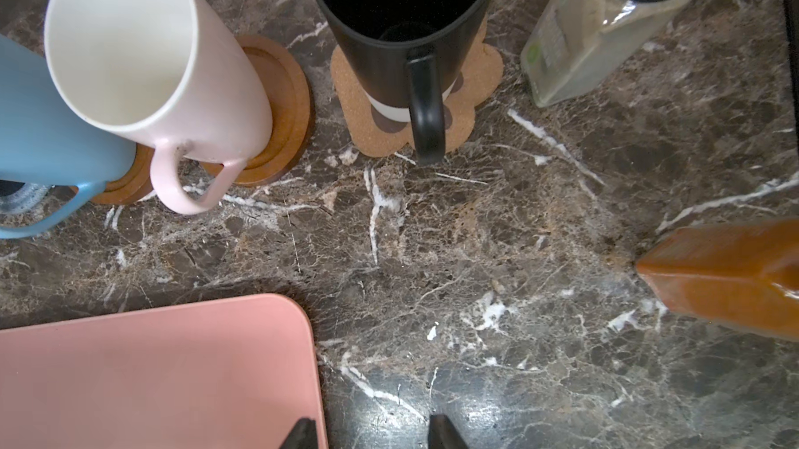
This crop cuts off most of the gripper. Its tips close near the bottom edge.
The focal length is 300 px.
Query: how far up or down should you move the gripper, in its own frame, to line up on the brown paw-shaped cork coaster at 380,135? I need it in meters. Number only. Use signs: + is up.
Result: 0.067
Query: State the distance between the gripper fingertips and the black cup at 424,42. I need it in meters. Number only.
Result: 0.141
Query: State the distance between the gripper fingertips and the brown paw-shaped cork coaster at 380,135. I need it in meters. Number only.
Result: 0.195
